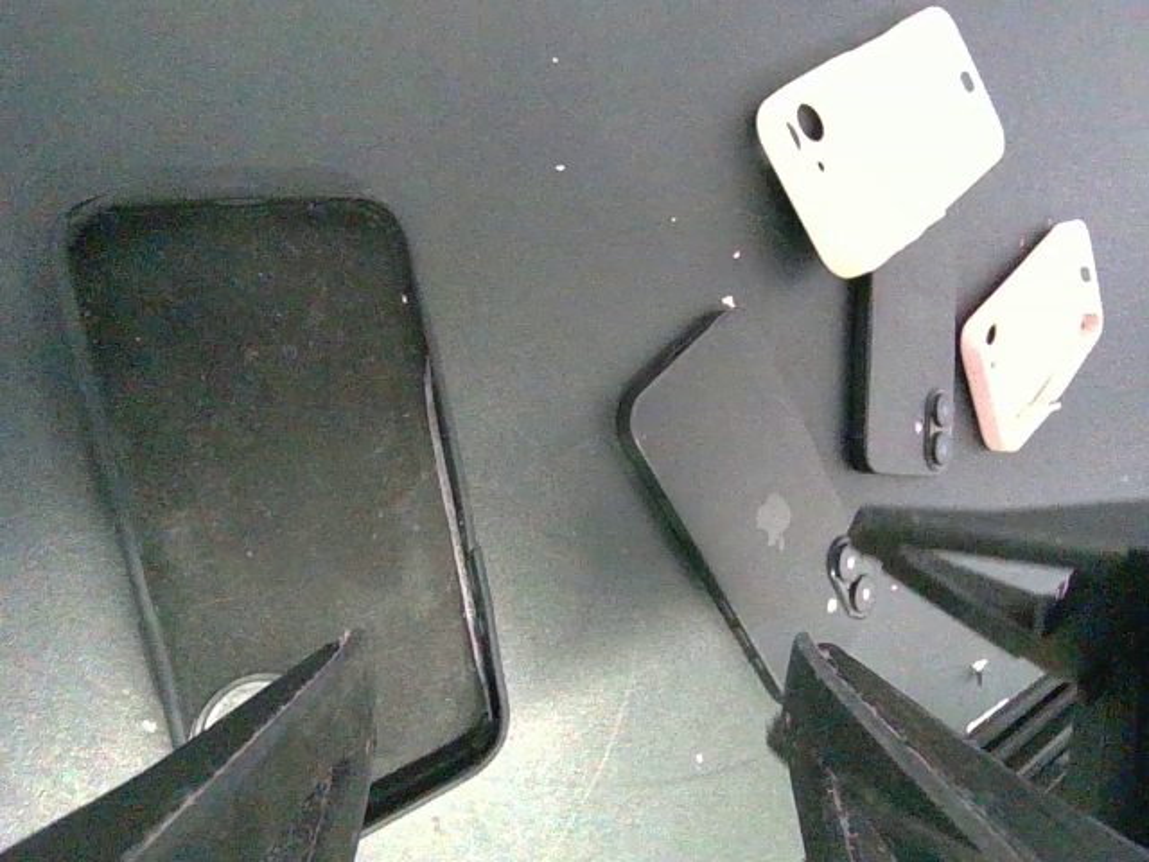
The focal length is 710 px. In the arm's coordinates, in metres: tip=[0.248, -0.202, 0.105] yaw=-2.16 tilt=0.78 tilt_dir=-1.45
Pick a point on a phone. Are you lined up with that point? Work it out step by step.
Phone: pixel (903, 351)
Spot straight below the gripper: (346, 579)
Error right in the image: about 0.236 m
Error up in the image: about 0.078 m
Image right, in the arm's axes = (cos(yaw), sin(yaw)) = (cos(-2.16), sin(-2.16)) = (-0.556, -0.831)
Image up, in the arm's axes = (-sin(yaw), cos(yaw)) = (0.831, -0.556)
Move = error right * image right + error up * image up = 0.236 * (-0.556, -0.831) + 0.078 * (0.831, -0.556) = (-0.066, -0.239) m
Target = tip + move = (0.248, -0.202) + (-0.066, -0.239) = (0.182, -0.441) m
Length of the move = sqrt((-0.066)^2 + (-0.239)^2) = 0.248 m
Lined up (within 0.02 m)? 0.248 >= 0.02, so no
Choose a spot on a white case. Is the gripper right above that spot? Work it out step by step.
White case: pixel (911, 126)
Spot straight below the gripper: (346, 579)
Error right in the image: about 0.236 m
Error up in the image: about 0.176 m
Image right, in the arm's axes = (cos(yaw), sin(yaw)) = (cos(-2.16), sin(-2.16)) = (-0.556, -0.831)
Image up, in the arm's axes = (-sin(yaw), cos(yaw)) = (0.831, -0.556)
Move = error right * image right + error up * image up = 0.236 * (-0.556, -0.831) + 0.176 * (0.831, -0.556) = (0.015, -0.294) m
Target = tip + move = (0.248, -0.202) + (0.015, -0.294) = (0.263, -0.496) m
Length of the move = sqrt(0.015^2 + (-0.294)^2) = 0.294 m
Lined up (within 0.02 m)? 0.294 >= 0.02, so no
